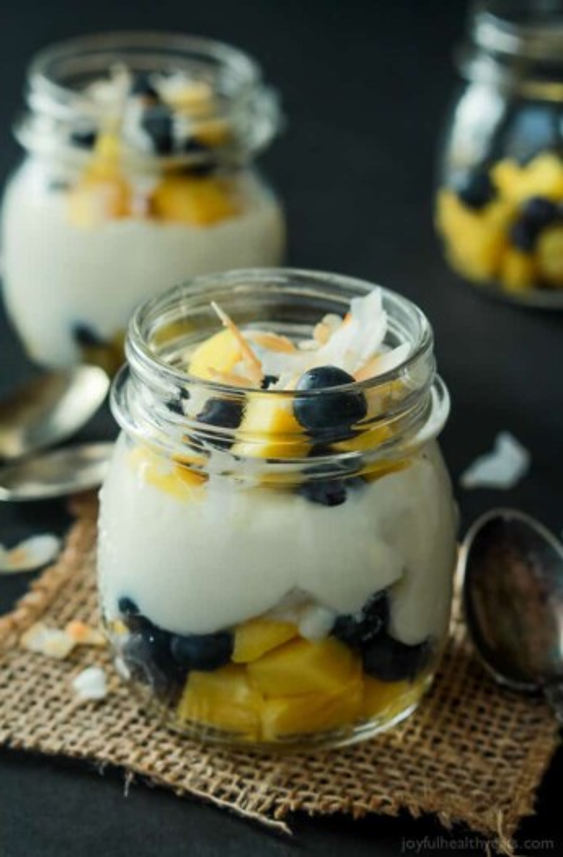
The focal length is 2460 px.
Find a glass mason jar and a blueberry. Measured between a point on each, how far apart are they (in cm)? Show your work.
Glass mason jar: pixel (274, 528), depth ≈ 49.9 cm
Blueberry: pixel (328, 404), depth ≈ 49.2 cm
Difference across the image ≈ 2.7 cm
Depth difference = 49.9 − 49.2 = 0.7 cm
Straight-line distance = √(difference across the image² + depth difference²) = √(2.7² + 0.7²) = 2.8 cm
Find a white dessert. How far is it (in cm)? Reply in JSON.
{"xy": [278, 549], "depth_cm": 49.8}
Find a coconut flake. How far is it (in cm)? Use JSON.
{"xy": [498, 466], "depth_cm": 65.4}
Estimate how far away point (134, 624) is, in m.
0.52
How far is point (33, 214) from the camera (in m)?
0.68
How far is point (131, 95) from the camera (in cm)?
67.2
